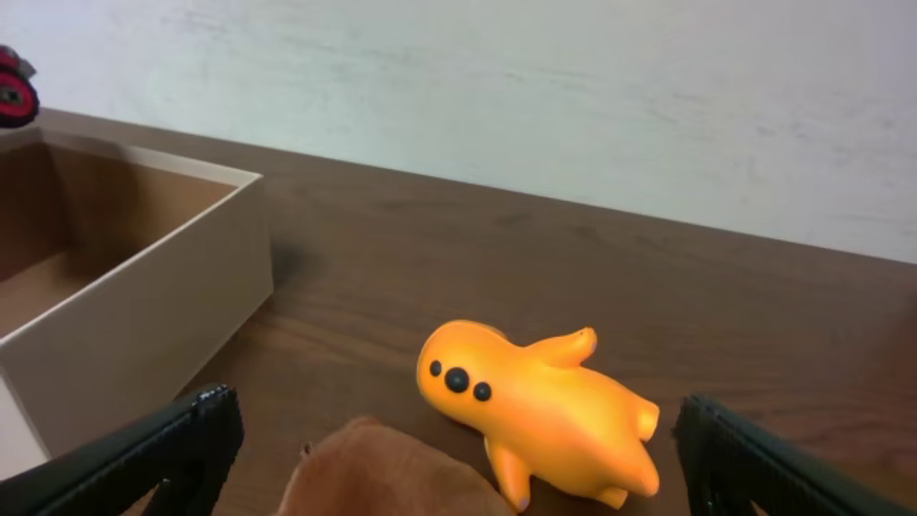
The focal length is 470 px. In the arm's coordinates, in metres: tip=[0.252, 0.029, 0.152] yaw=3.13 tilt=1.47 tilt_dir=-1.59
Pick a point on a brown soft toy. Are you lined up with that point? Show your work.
Brown soft toy: at (370, 473)
Spot straight below the gripper: below the image
Offset right in the image ≈ -0.028 m
Offset up in the image ≈ 0.057 m
Image right, in the arm's axes = (cos(yaw), sin(yaw)) = (cos(3.13), sin(3.13)) = (-1.000, 0.012)
Image up, in the arm's axes = (-sin(yaw), cos(yaw)) = (-0.012, -1.000)
Move = offset right × image right + offset up × image up = -0.028 × (-1.000, 0.012) + 0.057 × (-0.012, -1.000) = (0.027, -0.057) m
Goal = tip + move = (0.252, 0.029) + (0.027, -0.057) = (0.279, -0.028) m
Distance to move = √(0.027² + (-0.057)²) = 0.063 m
Lined up (within 0.02 m)? 0.063 ≥ 0.02, so no
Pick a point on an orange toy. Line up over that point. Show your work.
Orange toy: at (562, 420)
Spot straight below the gripper: below the image
Offset right in the image ≈ 0.063 m
Offset up in the image ≈ 0.099 m
Image right, in the arm's axes = (cos(yaw), sin(yaw)) = (cos(3.13), sin(3.13)) = (-1.000, 0.012)
Image up, in the arm's axes = (-sin(yaw), cos(yaw)) = (-0.012, -1.000)
Move = offset right × image right + offset up × image up = 0.063 × (-1.000, 0.012) + 0.099 × (-0.012, -1.000) = (-0.064, -0.098) m
Goal = tip + move = (0.252, 0.029) + (-0.064, -0.098) = (0.188, -0.069) m
Distance to move = √((-0.064)² + (-0.098)²) = 0.117 m
Lined up before moving (within 0.02 m)? 0.117 ≥ 0.02, so no
